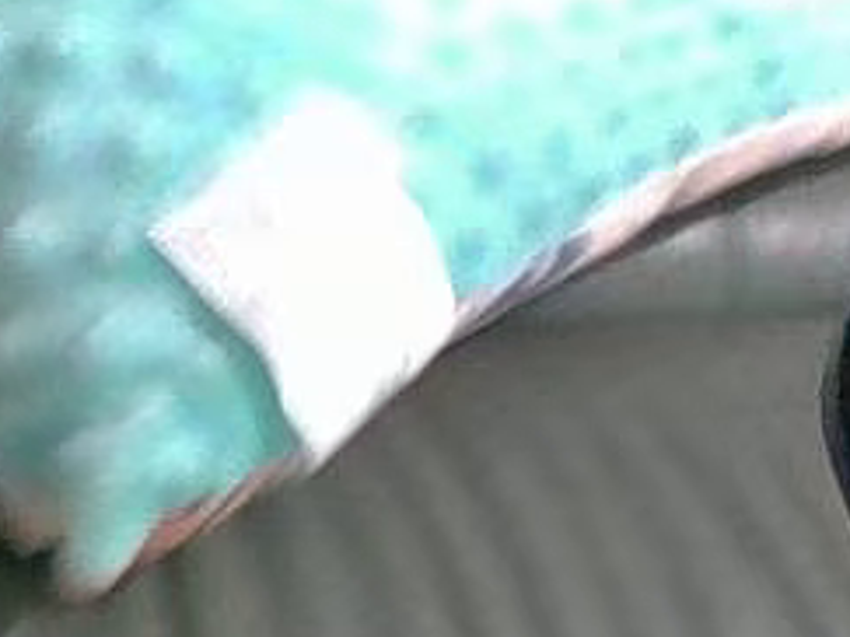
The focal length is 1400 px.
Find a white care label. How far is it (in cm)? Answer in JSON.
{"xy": [309, 243], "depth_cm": 26.6}
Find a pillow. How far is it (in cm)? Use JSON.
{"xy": [239, 68], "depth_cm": 28.4}
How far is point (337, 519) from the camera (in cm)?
30.0
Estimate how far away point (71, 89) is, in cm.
27.1
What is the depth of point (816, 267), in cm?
49.0
